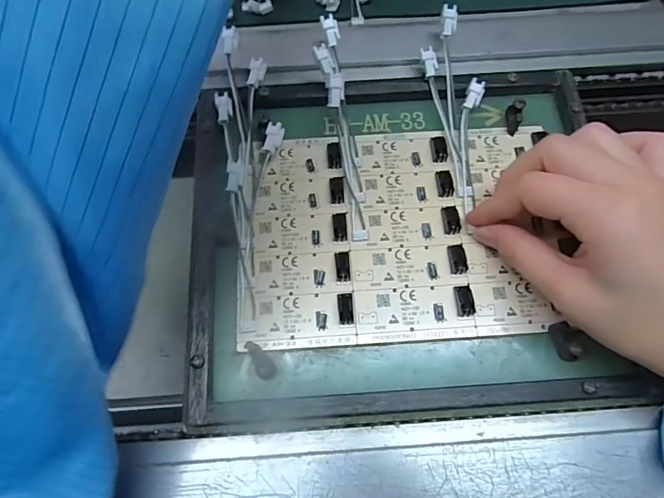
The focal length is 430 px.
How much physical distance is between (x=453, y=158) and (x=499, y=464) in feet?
0.559

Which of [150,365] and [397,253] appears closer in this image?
[397,253]

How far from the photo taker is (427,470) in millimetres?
206

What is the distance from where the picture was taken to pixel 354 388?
0.229m

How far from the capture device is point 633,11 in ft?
1.017

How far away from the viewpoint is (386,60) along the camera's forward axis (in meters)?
0.294

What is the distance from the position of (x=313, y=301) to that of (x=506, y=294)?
0.356 feet

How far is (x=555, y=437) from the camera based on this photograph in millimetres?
213

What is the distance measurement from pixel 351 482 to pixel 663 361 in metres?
0.148

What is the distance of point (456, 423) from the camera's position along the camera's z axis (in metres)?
0.219

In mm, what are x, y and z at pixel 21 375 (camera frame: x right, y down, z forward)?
(-96, 39, 133)

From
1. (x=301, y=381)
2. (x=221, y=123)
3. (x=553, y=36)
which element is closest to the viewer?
(x=301, y=381)

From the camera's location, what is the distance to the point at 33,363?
0.437 ft

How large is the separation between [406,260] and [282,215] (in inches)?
3.09

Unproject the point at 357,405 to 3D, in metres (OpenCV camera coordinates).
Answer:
(0.013, 0.078, 0.216)

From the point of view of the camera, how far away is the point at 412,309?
0.242 metres

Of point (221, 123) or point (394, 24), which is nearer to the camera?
point (221, 123)

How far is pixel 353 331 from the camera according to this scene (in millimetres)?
238

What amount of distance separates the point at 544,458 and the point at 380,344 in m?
0.094

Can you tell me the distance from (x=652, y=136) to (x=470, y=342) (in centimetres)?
14.1

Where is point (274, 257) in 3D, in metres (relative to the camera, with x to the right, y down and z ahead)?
(-0.034, 0.005, 0.253)

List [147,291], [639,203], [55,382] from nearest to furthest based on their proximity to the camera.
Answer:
1. [55,382]
2. [639,203]
3. [147,291]

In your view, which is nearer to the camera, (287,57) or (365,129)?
(365,129)
